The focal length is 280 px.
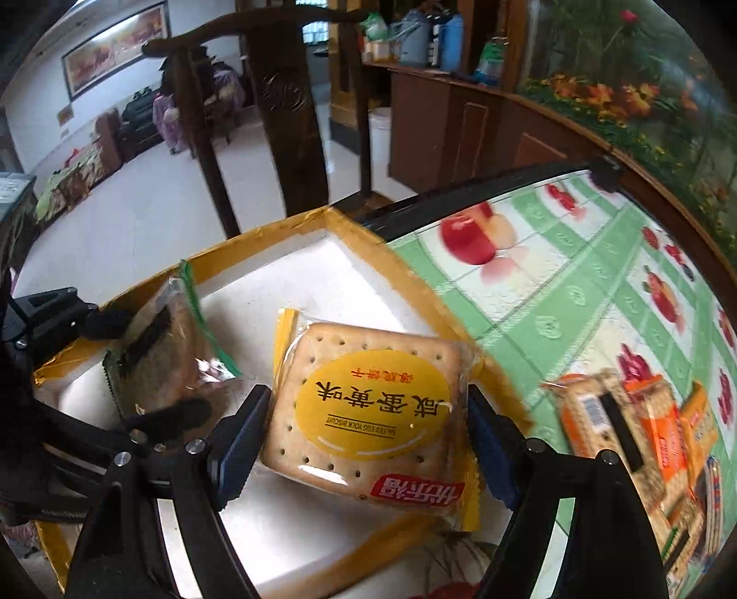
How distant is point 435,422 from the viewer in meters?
0.09

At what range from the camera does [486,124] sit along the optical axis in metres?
1.02

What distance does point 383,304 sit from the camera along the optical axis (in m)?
0.18

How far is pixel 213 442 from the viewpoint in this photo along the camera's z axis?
0.238ft

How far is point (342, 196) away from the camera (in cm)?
154.2

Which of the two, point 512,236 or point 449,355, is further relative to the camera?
point 512,236

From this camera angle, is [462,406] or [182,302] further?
[182,302]

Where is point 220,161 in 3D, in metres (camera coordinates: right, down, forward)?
(-1.262, -1.304, 1.981)

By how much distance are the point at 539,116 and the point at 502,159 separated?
1.043ft

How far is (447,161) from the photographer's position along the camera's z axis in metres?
1.26

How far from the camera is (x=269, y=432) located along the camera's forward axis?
9.9cm

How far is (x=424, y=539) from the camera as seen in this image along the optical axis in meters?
0.11

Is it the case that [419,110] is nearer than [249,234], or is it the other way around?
[249,234]

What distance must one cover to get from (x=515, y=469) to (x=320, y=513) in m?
0.10

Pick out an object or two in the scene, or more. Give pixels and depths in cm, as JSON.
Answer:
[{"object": "square salted-egg biscuit pack", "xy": [369, 410], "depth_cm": 9.7}, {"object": "green-and-white cloth", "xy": [576, 286], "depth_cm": 20.8}]

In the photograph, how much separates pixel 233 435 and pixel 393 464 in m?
0.05

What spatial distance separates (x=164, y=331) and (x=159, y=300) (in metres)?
0.02

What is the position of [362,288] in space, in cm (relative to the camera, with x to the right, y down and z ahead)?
(-0.2, -1.5, 18.6)
